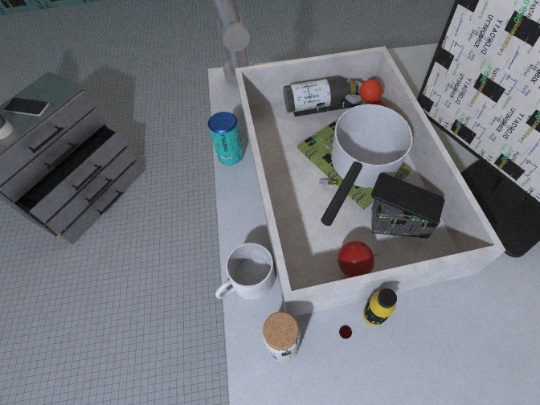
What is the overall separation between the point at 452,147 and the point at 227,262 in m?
0.636

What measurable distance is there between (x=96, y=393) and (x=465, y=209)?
1.471 meters

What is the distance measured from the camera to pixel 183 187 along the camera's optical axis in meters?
1.880

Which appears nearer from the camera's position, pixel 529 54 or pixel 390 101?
pixel 529 54

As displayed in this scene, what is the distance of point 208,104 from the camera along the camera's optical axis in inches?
86.74

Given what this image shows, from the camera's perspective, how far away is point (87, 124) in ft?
5.365

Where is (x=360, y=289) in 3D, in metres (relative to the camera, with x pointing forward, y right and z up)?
(0.607, 0.161, -0.154)

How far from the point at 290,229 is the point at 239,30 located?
1.713 feet

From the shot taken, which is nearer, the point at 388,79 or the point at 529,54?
the point at 529,54

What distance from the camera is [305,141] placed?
881mm

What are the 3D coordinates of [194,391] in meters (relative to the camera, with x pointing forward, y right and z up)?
(1.371, -0.289, -0.730)

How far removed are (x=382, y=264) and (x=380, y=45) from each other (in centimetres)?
219.1

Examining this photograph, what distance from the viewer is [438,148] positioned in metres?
0.718

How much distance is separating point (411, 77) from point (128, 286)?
1.424 m

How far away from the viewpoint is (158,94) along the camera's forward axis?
7.456ft

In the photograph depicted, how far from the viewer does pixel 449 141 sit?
877 mm

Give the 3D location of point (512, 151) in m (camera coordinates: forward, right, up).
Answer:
(0.664, 0.484, 0.102)

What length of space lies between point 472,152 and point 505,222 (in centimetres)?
17.2

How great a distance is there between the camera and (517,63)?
57.4 centimetres

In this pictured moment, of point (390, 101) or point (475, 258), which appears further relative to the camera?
point (390, 101)

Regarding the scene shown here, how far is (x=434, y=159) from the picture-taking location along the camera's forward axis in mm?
742
